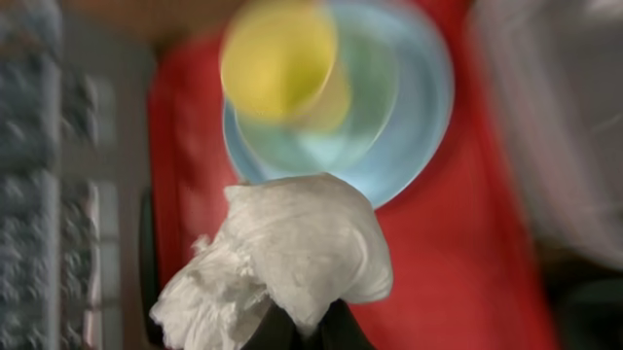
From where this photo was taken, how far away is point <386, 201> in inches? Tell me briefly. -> Somewhere near 8.9in.
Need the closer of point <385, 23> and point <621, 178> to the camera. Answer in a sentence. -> Point <621, 178> is the nearer one.
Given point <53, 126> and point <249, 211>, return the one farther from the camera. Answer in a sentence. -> Point <53, 126> is farther.
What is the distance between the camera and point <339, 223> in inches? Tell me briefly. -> Approximately 3.5in.
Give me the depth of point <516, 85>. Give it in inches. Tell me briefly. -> Approximately 8.7in.
